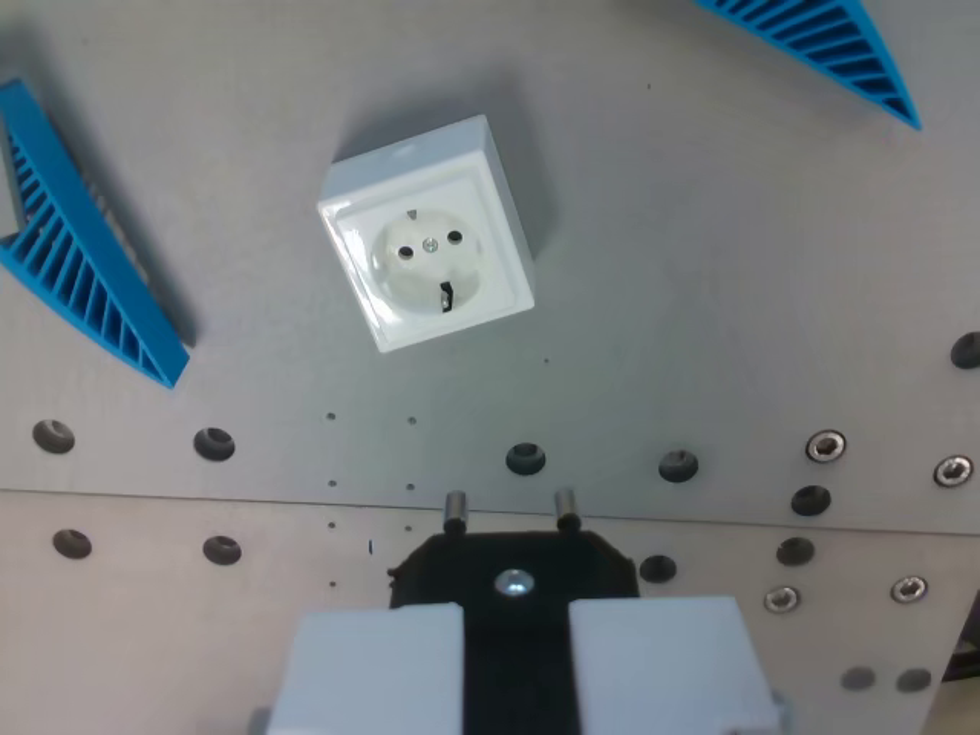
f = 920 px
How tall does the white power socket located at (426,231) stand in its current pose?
Its top is 5.0 centimeters up.
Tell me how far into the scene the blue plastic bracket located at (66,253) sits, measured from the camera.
I'd say 34.5 centimeters.
